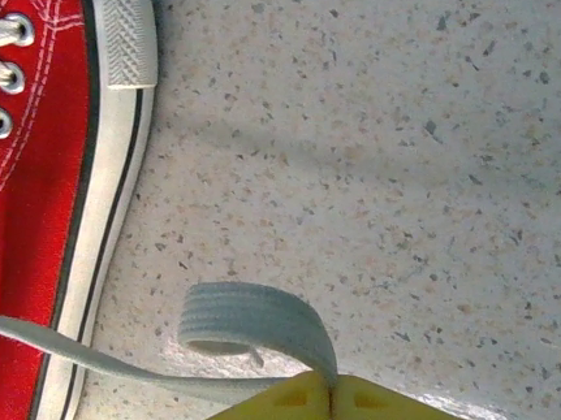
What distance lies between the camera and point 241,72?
0.590 feet

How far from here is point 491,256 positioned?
152mm

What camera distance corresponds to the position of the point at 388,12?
15.7 cm

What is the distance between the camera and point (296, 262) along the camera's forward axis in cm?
17.9

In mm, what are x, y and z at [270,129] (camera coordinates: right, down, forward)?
(-3, -28, 177)

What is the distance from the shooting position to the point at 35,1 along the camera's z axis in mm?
163

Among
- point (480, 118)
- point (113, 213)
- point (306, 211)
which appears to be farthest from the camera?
point (113, 213)

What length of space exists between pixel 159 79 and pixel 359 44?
7.7 cm

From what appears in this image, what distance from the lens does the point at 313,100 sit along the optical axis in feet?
0.558

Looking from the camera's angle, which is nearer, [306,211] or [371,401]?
[371,401]

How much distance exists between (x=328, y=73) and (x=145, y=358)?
0.133m

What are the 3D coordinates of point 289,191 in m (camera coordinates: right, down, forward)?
(0.003, -0.006, 0.177)

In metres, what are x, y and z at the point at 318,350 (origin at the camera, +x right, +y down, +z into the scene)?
(0.007, 0.025, 0.091)

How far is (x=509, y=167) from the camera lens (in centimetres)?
14.7

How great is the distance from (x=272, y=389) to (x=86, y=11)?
0.440 ft

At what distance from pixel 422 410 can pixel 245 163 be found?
12.3 cm

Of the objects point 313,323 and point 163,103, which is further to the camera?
point 163,103

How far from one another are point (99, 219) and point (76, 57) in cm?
5.6

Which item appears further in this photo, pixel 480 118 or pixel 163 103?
pixel 163 103

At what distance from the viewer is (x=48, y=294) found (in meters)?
0.187

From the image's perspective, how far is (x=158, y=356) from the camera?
0.679ft

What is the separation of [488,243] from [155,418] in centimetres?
14.9

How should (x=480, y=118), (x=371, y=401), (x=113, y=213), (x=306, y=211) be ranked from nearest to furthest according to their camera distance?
(x=371, y=401)
(x=480, y=118)
(x=306, y=211)
(x=113, y=213)
